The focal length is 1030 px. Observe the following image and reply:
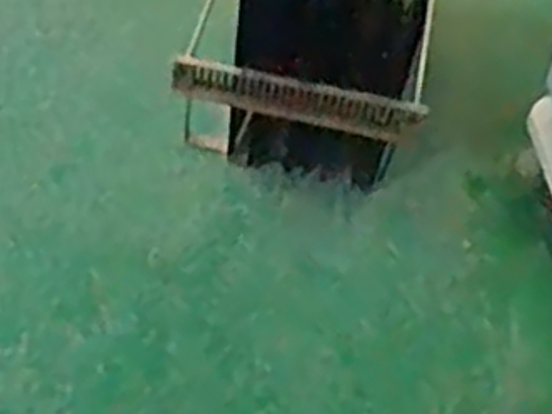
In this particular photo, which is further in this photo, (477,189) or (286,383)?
(477,189)

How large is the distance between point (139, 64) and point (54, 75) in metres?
0.172

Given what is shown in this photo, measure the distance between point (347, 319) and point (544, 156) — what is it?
1.518 ft

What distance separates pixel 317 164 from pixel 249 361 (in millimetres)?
427

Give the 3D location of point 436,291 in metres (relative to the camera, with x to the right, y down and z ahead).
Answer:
(0.271, 0.142, 1.761)

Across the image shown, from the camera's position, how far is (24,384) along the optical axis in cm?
161.3

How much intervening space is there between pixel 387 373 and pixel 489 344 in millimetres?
200

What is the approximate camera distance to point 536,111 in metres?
1.891

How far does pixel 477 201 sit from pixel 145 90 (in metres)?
0.672

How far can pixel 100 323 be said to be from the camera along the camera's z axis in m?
1.702

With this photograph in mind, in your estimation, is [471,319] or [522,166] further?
[522,166]

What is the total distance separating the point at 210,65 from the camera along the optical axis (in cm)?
173.9

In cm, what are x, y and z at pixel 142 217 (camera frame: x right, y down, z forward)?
(-24.0, 1.9, 184.9)

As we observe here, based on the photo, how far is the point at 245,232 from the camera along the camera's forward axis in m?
1.828

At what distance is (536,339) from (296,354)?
423 mm

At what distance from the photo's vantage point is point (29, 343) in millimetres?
1666

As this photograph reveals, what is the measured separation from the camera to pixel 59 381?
1619 mm

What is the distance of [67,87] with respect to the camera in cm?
204.1

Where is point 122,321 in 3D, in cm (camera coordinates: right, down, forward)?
(-25.4, 18.9, 170.4)

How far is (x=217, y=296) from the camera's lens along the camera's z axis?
175.2 centimetres

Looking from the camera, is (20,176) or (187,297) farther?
(20,176)
